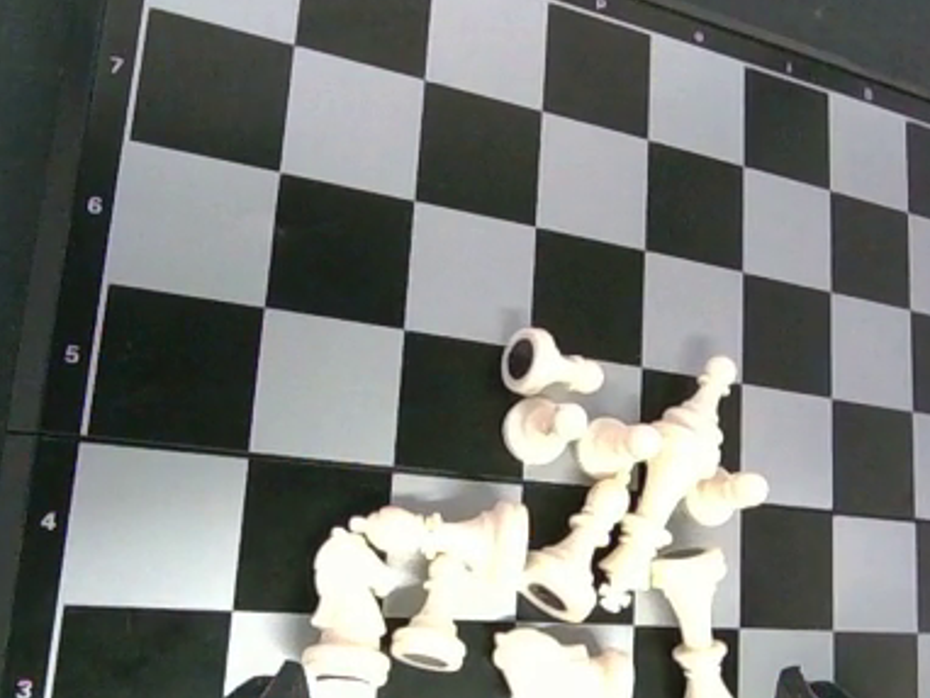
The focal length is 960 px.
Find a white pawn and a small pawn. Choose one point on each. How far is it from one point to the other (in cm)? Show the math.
White pawn: pixel (539, 424), depth ≈ 22.0 cm
Small pawn: pixel (716, 497), depth ≈ 24.1 cm
Difference in the image plane ≈ 4.8 cm
Depth difference = 24.1 − 22.0 = 2.1 cm
Distance = √(difference in the image plane² + depth difference²) = √(4.8² + 2.1²) = 5.2 cm
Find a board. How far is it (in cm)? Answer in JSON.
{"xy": [371, 139], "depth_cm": 22.4}
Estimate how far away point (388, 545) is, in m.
0.203
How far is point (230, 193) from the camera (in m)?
0.208
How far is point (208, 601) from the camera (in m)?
0.193
